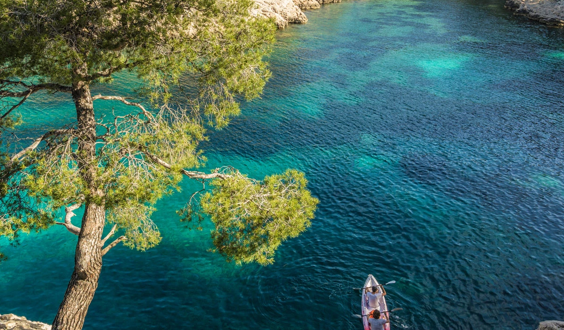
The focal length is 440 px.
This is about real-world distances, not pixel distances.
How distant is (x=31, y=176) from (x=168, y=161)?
170 inches

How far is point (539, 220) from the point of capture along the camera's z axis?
2716cm

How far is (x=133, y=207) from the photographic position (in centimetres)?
1252

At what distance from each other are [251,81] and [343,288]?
11823mm

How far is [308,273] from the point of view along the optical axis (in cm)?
2185

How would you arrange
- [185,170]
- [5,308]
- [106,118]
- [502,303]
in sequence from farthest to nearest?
1. [106,118]
2. [502,303]
3. [5,308]
4. [185,170]

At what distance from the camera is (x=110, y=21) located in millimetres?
11406

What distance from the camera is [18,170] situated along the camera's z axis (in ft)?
35.9

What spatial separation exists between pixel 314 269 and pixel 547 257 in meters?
12.1

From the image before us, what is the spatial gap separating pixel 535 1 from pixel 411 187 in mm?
69889

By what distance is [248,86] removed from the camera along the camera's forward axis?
44.6 ft

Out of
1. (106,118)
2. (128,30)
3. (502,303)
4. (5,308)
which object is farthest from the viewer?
(106,118)

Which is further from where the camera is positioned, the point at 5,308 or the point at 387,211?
the point at 387,211

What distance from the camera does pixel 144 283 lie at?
2001 cm

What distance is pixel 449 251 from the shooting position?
24086 millimetres

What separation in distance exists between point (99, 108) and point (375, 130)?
23.3 metres

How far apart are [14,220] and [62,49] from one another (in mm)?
4490

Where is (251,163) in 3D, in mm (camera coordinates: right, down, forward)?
(-2131, -132, 29660)

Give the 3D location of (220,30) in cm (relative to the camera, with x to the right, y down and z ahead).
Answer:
(-186, -403, 1277)

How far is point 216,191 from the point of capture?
14107mm

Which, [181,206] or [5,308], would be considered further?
[181,206]

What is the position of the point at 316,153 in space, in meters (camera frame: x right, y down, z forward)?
(2.42, -0.87, 32.41)

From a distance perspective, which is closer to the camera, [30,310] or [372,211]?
[30,310]
